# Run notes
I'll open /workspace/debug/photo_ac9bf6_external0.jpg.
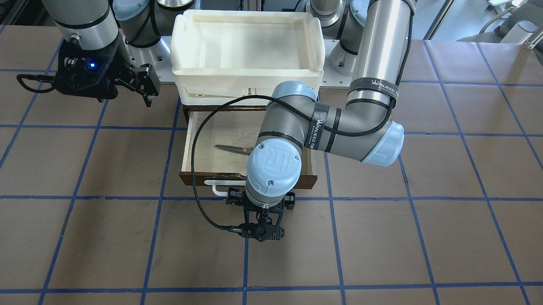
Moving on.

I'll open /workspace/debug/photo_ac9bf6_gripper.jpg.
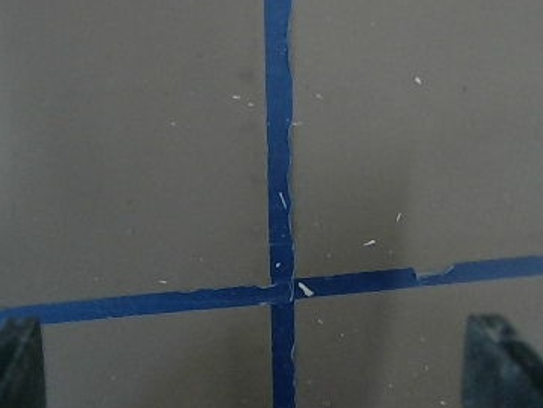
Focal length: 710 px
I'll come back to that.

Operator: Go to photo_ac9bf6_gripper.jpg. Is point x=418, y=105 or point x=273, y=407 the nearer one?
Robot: point x=418, y=105
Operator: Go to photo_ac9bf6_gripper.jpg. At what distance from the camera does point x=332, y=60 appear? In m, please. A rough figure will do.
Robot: 0.25 m
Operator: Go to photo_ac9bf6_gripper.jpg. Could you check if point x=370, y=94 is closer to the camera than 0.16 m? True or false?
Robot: false
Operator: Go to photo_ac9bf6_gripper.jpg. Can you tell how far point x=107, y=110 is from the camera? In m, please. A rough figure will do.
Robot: 0.25 m
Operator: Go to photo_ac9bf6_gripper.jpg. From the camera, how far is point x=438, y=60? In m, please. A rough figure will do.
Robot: 0.26 m
